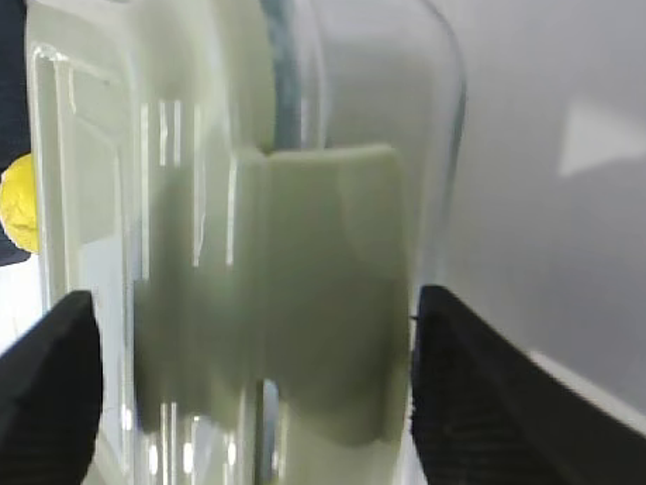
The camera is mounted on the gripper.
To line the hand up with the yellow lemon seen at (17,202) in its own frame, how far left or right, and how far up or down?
9.6 centimeters to the left and 5.2 centimeters down
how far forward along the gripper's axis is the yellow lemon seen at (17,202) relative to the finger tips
16.5 centimeters
